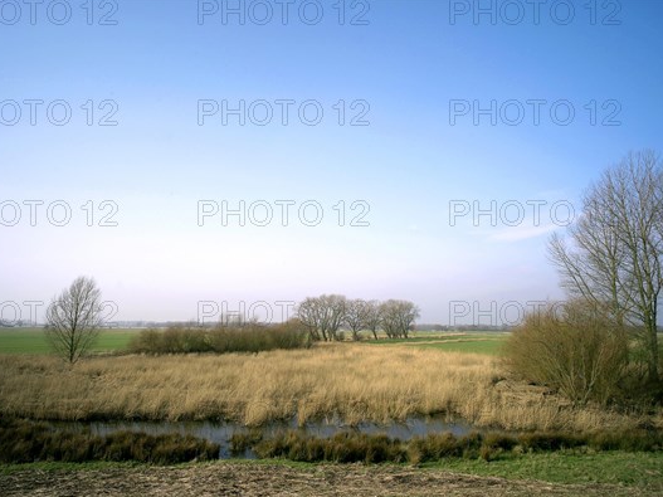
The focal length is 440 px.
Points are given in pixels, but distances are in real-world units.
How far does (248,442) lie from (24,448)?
538 cm

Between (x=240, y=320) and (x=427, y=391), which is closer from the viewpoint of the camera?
(x=427, y=391)

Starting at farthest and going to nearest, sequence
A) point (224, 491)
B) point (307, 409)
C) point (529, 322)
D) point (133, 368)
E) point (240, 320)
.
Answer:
point (240, 320) → point (133, 368) → point (529, 322) → point (307, 409) → point (224, 491)

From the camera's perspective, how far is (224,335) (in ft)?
157

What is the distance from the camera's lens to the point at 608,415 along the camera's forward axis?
1592 cm

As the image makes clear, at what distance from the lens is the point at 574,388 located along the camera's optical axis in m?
17.2

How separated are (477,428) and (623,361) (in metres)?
6.99

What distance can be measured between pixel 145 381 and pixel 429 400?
46.2 feet

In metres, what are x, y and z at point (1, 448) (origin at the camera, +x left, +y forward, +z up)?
(7.80, 10.27, -4.74)

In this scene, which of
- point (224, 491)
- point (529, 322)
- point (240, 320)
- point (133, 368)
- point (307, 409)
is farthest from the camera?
point (240, 320)

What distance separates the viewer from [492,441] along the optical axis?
12036mm

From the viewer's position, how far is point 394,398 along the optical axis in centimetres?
1895

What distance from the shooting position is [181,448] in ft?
35.5

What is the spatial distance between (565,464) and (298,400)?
1092 centimetres

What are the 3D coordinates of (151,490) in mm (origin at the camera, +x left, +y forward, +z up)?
(3192, 7765, -4286)

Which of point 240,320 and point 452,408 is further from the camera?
point 240,320

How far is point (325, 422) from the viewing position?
16.1m

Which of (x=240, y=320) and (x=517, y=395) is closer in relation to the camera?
(x=517, y=395)

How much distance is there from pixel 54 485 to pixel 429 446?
8334 millimetres

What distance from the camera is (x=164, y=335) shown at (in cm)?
4413

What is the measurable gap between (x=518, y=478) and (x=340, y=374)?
16.8m

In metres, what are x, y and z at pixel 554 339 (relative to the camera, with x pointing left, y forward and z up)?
(-8.70, 17.55, -3.56)

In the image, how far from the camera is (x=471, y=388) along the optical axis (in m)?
21.1
